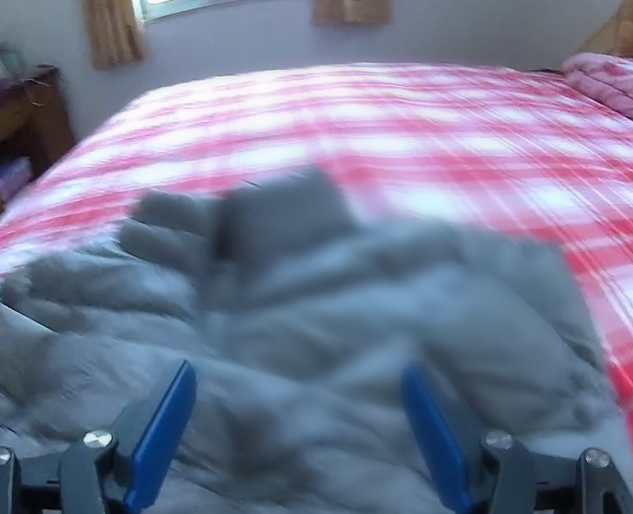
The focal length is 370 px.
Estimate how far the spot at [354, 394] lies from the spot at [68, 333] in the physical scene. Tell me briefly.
Roughly 19.6 cm in a straight line.
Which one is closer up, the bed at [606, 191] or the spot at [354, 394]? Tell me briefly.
The spot at [354, 394], I think.
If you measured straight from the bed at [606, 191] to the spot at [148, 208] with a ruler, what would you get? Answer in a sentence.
I'd say 54.0 cm.
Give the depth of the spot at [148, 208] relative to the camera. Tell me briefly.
Estimated at 31.0 cm.
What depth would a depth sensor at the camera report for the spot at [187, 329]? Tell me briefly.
23.2 cm or so.
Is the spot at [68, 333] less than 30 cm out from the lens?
Yep
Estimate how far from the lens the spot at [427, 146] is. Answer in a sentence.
Its depth is about 48.3 cm.
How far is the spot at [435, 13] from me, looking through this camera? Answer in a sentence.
Its depth is about 157.7 cm.
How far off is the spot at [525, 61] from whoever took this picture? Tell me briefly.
Roughly 170.4 cm.
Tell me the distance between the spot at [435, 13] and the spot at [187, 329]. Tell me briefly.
Around 201.9 cm, point to point.
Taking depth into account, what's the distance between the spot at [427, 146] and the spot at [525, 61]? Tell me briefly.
About 190.2 cm.
